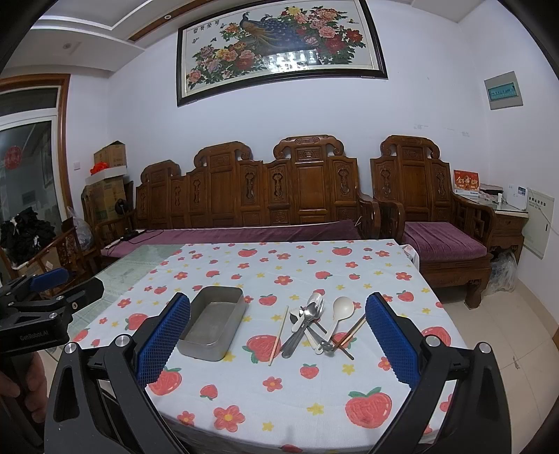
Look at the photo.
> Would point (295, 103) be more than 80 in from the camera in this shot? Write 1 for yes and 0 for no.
0
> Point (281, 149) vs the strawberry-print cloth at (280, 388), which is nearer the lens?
The strawberry-print cloth at (280, 388).
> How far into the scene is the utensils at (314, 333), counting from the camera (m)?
0.434 m.
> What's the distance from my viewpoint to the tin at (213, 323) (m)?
0.487 m.
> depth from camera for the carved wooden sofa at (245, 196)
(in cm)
163.9 cm.
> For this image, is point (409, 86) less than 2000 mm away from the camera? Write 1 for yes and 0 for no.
1
